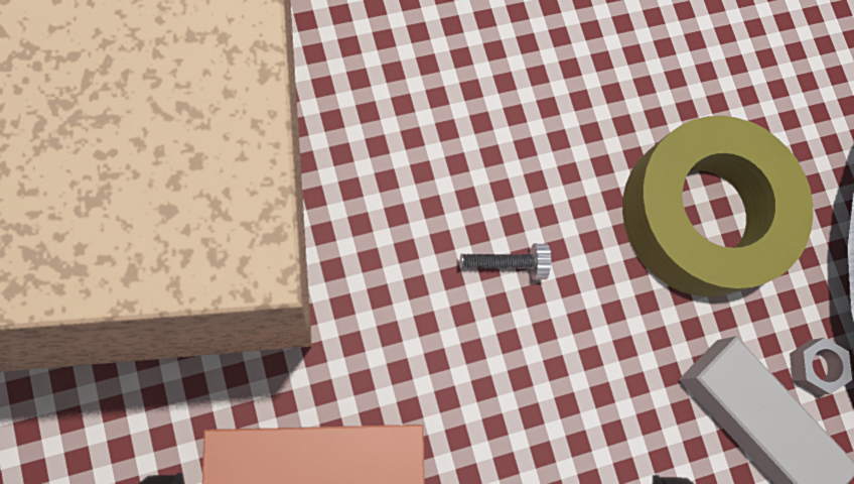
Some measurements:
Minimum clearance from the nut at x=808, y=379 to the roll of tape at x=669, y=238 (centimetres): 2.6
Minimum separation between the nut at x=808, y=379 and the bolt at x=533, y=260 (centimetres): 8.8
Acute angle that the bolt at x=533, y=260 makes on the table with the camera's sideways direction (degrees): 1
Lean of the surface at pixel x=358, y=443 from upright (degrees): 90
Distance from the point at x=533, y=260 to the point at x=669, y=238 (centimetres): 4.4
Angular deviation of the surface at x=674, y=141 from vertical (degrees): 90
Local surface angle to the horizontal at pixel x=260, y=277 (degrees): 0
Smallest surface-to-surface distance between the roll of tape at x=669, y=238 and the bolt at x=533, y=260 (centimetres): 3.1
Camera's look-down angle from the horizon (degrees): 76
